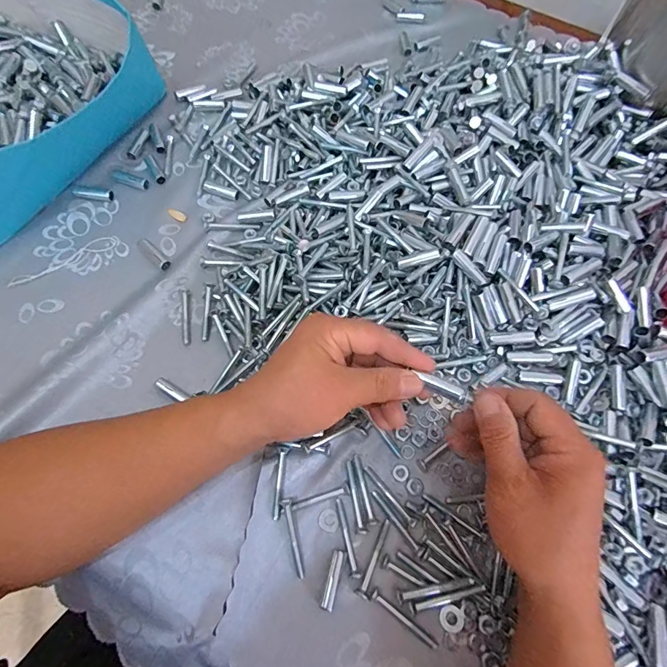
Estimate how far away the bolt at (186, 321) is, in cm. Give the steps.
Opposite edges: (185, 290), (186, 346)
Physical span ≈ 5.3 cm
Apparent span = √((186 - 185)² + (346 - 290)²) = 56 px
Focal length ≈ 420 px
Depth = focal length × physical span / apparent span = 420 × 5.3 / 56 = 39.8 cm
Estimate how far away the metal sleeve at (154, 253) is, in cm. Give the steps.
Opposite edges: (139, 240), (168, 268)
Physical span ≈ 4.1 cm
Apparent span = √((168 - 139)² + (268 - 240)²) = 40 px
Depth = focal length × physical span / apparent span = 420 × 4.1 / 40 = 43.0 cm
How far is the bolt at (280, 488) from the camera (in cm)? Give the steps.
Opposite edges: (284, 447), (275, 520)
Physical span ≈ 5.9 cm
Apparent span = √((284 - 275)² + (520 - 447)²) = 74 px
Depth = focal length × physical span / apparent span = 420 × 5.9 / 74 = 33.5 cm
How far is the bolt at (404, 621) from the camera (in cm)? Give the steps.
Opposite edges: (372, 591), (438, 647)
Physical span ≈ 6.2 cm
Apparent span = √((438 - 372)² + (647 - 591)²) = 87 px
Depth = focal length × physical span / apparent span = 420 × 6.2 / 87 = 29.9 cm
